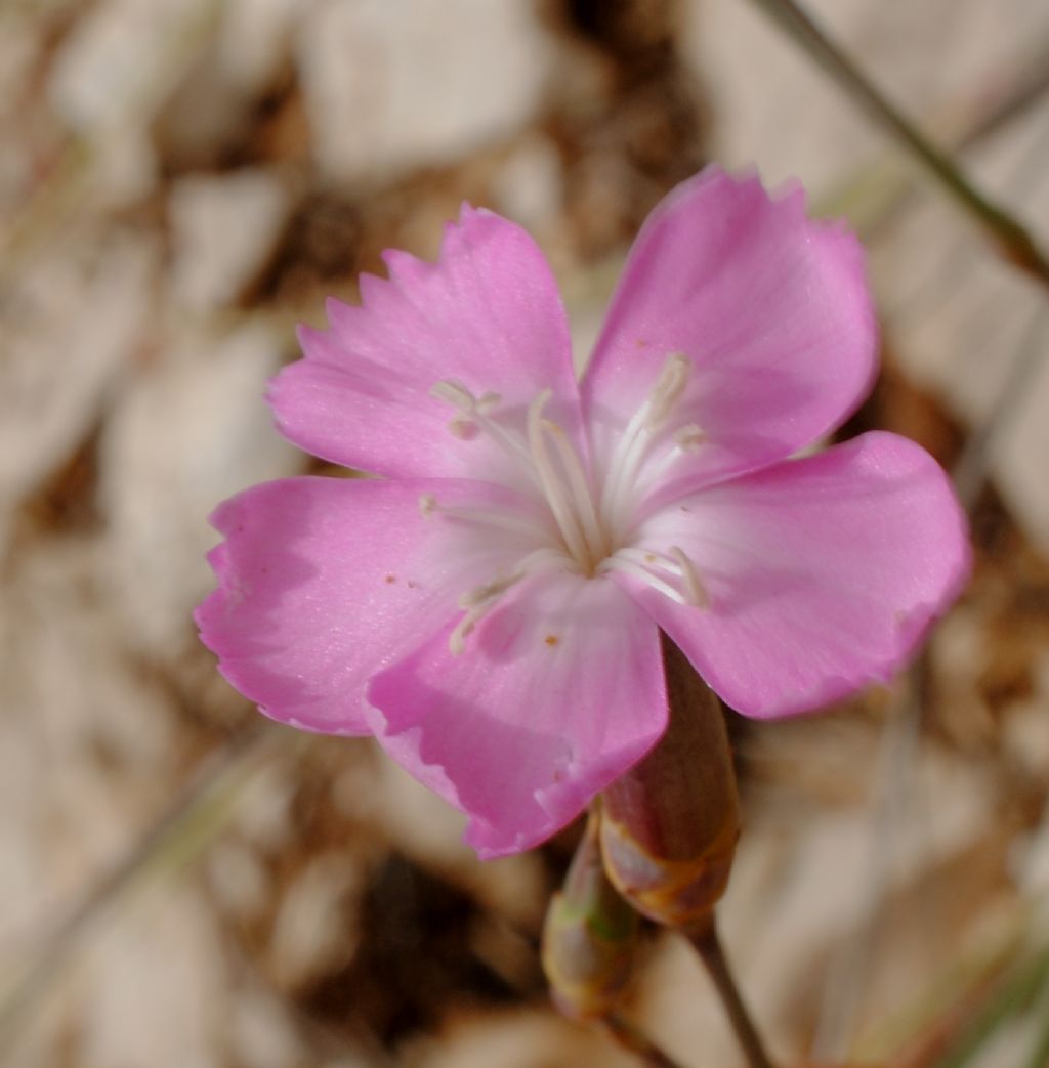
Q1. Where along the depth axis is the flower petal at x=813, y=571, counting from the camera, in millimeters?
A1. I'd say 69 millimeters.

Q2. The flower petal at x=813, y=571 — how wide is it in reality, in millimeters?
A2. Looks like 10 millimeters.

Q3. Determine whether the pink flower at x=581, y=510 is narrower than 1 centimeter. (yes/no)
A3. no

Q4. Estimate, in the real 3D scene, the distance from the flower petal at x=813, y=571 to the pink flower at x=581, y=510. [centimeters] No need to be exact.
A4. About 1 centimeter.

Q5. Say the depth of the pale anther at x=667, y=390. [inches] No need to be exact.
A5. Maybe 3 inches.

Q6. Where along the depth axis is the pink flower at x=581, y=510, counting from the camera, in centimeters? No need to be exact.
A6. Depth: 8 centimeters.

